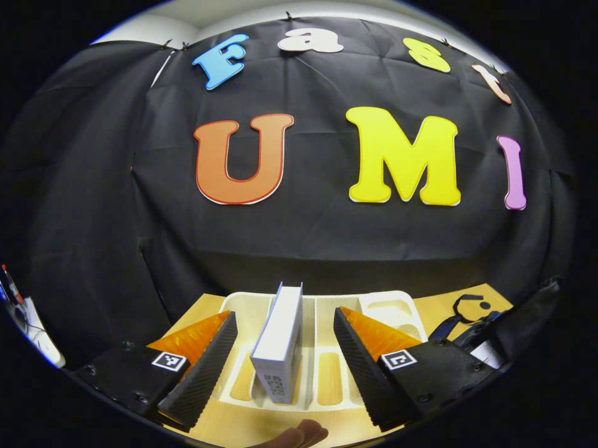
Query: How far are the cream bookshelf at <391, 310> and the spot at pixel <295, 218> from each other? Reply in plain English.
Result: I get 0.334 m.
Query: Is the cream bookshelf at <391, 310> less than 0.5 m away from where the picture was taken? (Y/N)
Result: Y
Query: Depth estimate for the spot at pixel <412, 278>, please. Reply in plain English.
Result: 0.517 m or so.
Query: If I'm looking through this camera, how far away is the spot at pixel <352, 264>? Reply in plain English.
Result: I'd estimate 0.517 m.
